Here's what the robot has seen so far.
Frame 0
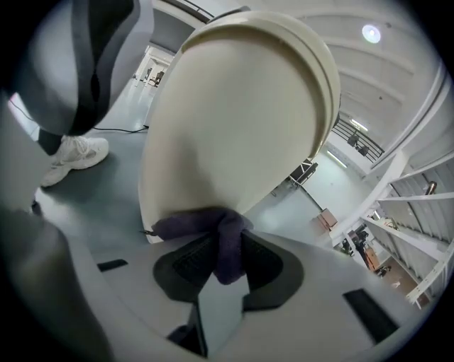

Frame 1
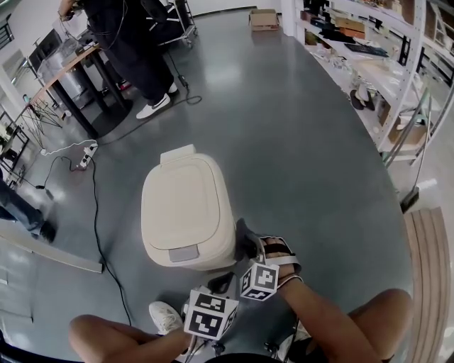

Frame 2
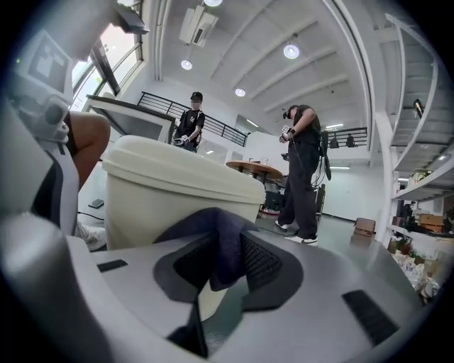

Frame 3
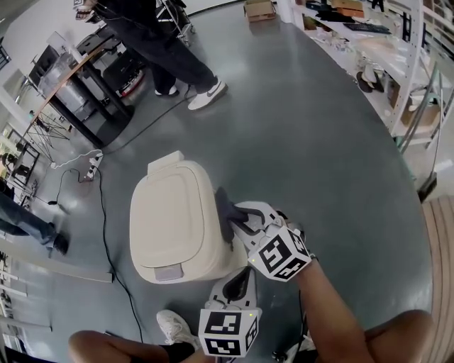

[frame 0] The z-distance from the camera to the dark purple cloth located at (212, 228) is 11 centimetres.
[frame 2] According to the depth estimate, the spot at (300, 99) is 444 centimetres from the camera.
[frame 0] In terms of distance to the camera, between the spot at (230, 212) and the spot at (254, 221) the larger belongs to the spot at (254, 221).
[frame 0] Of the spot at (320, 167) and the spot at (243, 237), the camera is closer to the spot at (243, 237).
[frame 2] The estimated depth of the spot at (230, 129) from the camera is 592 centimetres.
